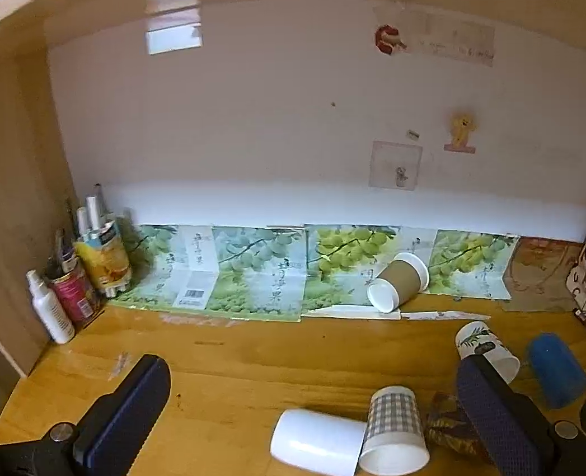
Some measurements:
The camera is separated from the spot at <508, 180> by 46 cm.
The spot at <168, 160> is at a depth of 51 cm.
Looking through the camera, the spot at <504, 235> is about 50 cm away.
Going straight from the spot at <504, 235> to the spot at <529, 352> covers 21 cm.
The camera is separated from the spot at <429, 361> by 43 cm.
